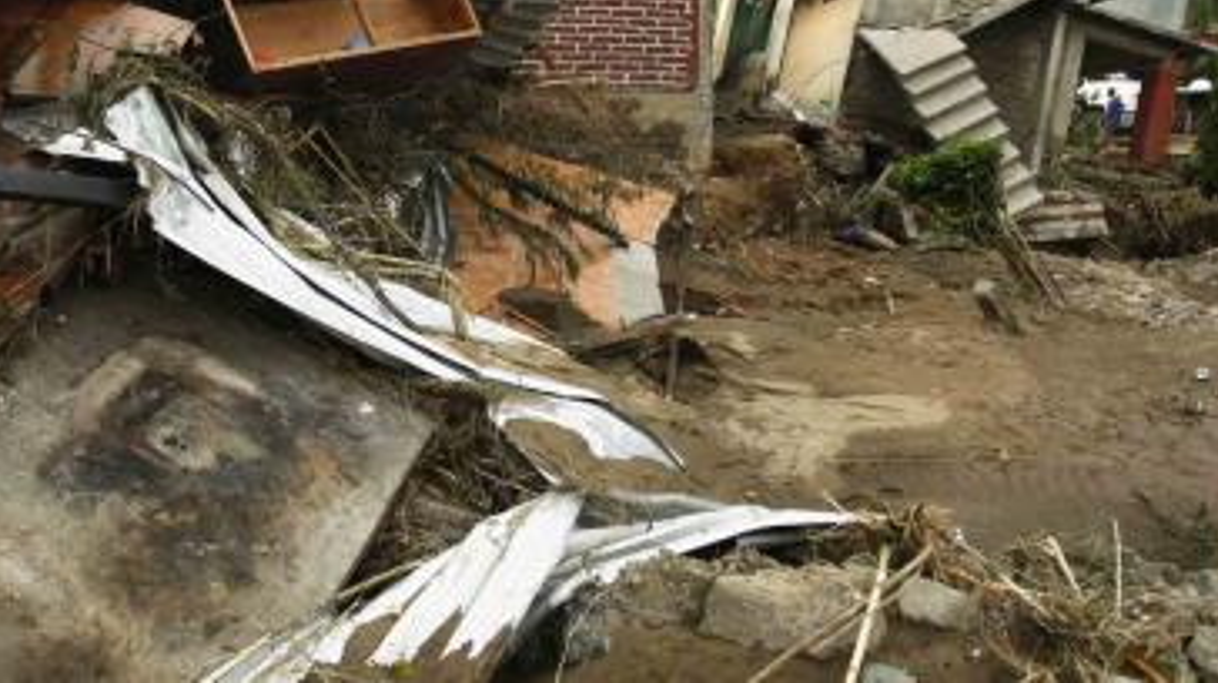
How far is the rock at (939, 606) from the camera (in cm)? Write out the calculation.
Endpoints: (893, 595), (976, 618)
True size ≈ 23.4 cm
Size in pixels = sqrt((976 - 893)^2 + (618 - 595)^2) = 86 px
Focal length ≈ 1150 px
Depth = focal length * true size / size in pixels = 1150 * 23.4 / 86 = 312.9 cm
